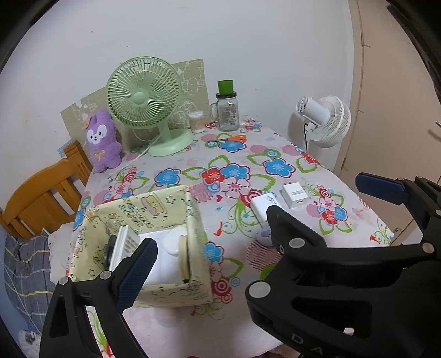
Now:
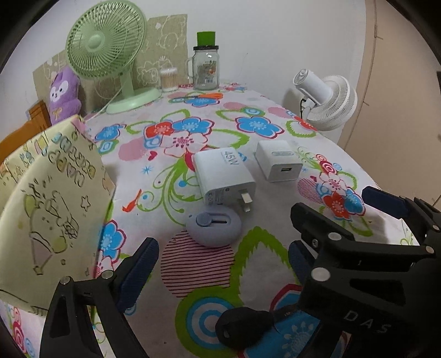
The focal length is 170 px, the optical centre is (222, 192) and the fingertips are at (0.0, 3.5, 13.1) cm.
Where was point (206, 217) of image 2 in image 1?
[265, 232]
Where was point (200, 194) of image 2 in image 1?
[257, 221]
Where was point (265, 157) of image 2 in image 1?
[288, 196]
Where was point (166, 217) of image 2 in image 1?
[243, 235]
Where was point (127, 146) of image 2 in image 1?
[194, 190]
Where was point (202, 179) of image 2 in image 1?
[259, 213]
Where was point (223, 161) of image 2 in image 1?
[268, 202]
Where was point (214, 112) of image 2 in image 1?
[246, 157]
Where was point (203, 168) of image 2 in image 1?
[259, 208]
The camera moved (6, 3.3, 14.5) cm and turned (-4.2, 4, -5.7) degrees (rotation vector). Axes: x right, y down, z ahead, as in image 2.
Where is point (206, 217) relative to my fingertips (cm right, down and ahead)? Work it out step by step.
In image 1: (265, 232)
Lens distortion: too large to triangulate
Estimated depth ≈ 13.3 cm
Right of the camera = (x - centre x) · depth / focal length = (206 - 222) · 13.3 / 170 = -1.3 cm
Down from the camera = (y - centre y) · depth / focal length = (217 - 192) · 13.3 / 170 = 2.0 cm
Offset = (right, down, depth) - fingertips = (-1.3, 2.0, 13.3) - (0.0, 3.5, 13.1) = (-1.3, -1.5, 0.2) cm
Would closing now pinch that exact spot? maybe
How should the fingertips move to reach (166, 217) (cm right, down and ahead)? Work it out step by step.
In image 1: (243, 235)
Lens distortion: small
With the camera's turn undone = (243, 235) rotated by (4.2, -4, 5.7) degrees = (227, 223)
Shift in x = 227 - 166 = 61 px
Pixels from centre = 227 - 222 = 5 px
Depth = (focal length · move right - pixels from centre · move ahead) / shift = (170 · 6 - 5 · 14.5) / 61 = (1020 - 72.5) / 61 = 947.5 / 61 = 15.5 cm
Right of the camera ≈ -5.3 cm
Down from the camera ≈ 2.4 cm
Offset = (right, down, depth) - fingertips = (-5.3, 2.4, 15.5) - (0.0, 3.5, 13.1) = (-5.3, -1.1, 2.4) cm
Would closing now pinch that exact spot? no
